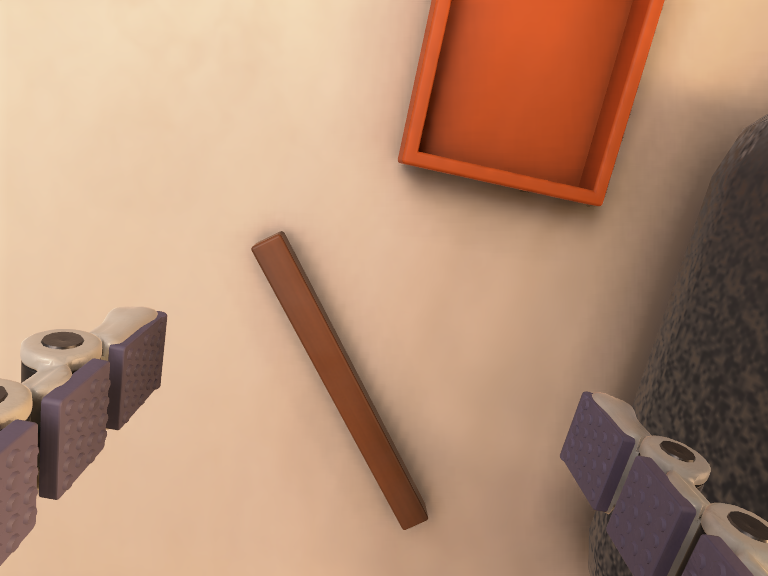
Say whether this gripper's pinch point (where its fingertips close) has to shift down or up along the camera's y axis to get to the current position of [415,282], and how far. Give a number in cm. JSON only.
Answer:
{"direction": "up", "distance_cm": 3.2}

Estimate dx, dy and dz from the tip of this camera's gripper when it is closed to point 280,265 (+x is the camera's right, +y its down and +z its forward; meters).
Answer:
(-0.059, -0.041, 0.163)

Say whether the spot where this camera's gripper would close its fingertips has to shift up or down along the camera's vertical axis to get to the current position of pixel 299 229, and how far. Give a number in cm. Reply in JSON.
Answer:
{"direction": "up", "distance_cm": 6.4}

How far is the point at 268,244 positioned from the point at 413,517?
0.687 feet

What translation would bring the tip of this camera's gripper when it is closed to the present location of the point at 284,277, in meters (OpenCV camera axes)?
(-0.057, -0.034, 0.165)

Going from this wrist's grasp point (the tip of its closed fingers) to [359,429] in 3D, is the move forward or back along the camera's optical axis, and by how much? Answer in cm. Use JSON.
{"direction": "forward", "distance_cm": 19.2}

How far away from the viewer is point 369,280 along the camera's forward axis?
13.14 inches

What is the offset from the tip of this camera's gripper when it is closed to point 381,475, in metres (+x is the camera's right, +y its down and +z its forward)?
(0.001, 0.097, 0.201)

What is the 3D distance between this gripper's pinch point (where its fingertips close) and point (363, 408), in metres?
0.195

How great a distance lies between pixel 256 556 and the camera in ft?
1.239

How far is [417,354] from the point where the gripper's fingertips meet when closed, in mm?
203

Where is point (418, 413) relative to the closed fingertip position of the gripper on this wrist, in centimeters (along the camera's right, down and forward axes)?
(2.7, 5.8, 21.1)

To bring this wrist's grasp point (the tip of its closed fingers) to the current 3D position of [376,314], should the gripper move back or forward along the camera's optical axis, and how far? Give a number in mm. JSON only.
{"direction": "forward", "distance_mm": 193}

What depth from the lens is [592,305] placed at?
34.8cm

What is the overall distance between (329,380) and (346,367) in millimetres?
14

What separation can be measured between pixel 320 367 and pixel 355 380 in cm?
2.4

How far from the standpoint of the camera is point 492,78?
0.302 meters

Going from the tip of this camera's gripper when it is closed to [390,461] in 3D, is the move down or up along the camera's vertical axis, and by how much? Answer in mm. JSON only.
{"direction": "down", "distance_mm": 87}

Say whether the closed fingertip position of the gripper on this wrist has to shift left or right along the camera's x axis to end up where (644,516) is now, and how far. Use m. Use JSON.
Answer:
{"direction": "right", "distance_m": 0.059}

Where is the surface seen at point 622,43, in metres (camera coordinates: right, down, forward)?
(0.137, -0.140, 0.299)
